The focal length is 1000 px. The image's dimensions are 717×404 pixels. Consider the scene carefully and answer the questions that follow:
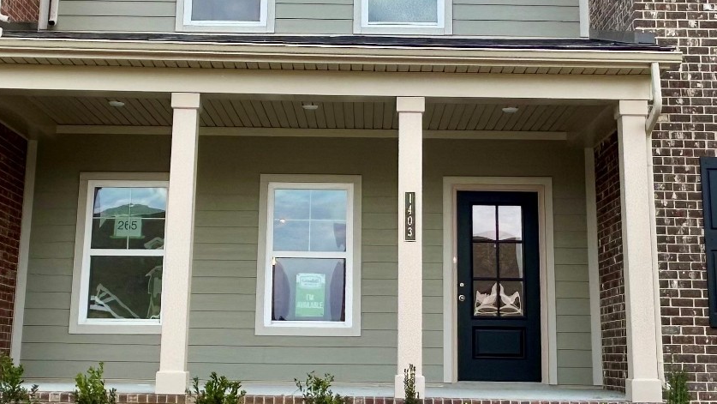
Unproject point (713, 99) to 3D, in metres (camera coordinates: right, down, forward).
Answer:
(3.12, -0.91, 8.77)

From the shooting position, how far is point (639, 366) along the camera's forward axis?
818 centimetres

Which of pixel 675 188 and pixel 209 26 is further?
pixel 209 26

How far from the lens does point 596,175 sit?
32.7 feet

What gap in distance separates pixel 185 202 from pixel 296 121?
1.96m

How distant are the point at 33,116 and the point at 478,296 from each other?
4.72 metres

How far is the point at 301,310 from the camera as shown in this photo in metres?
10.1

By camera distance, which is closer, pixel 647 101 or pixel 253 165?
pixel 647 101

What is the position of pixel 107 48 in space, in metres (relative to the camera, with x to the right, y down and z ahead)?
(-2.10, -1.28, 8.30)

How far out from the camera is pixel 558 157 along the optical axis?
10.2 metres

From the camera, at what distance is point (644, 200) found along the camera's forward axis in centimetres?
832

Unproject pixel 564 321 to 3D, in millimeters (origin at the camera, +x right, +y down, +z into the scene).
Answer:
(2016, 1144, 9996)

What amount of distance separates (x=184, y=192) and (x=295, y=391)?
1.91 m

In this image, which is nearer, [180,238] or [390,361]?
[180,238]

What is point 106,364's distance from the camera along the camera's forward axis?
1005 cm

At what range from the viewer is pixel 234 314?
10062 millimetres

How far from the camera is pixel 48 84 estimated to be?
27.8ft

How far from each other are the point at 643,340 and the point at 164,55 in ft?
14.9

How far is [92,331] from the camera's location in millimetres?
10064

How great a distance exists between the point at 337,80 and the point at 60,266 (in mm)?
3624

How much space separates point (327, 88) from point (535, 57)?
1.78m
